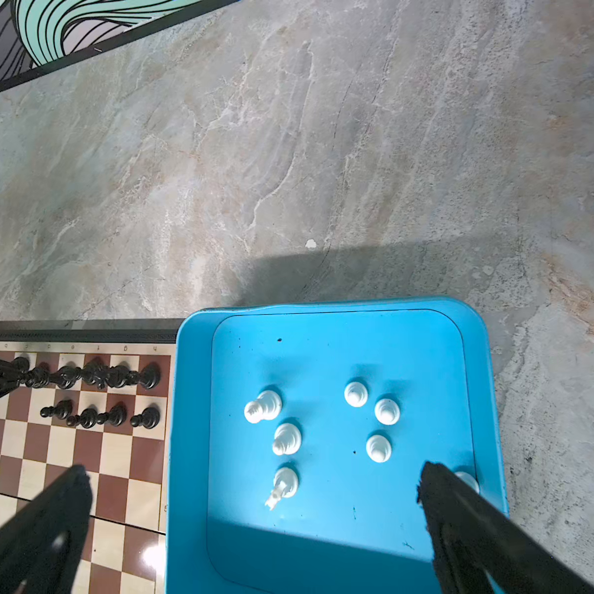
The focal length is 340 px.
(1) How far should I advance the hand so its fingertips are level with the blue tray seen at (330,540)?
Solution: 69 millimetres
(2) Should the jaws be shifted right to match up with the blue tray seen at (330,540)?
Solution: Yes
(3) In the eye-in-hand camera, how far vertically is the blue tray seen at (330,540) from the gripper's approach line?
Solution: 155 millimetres down
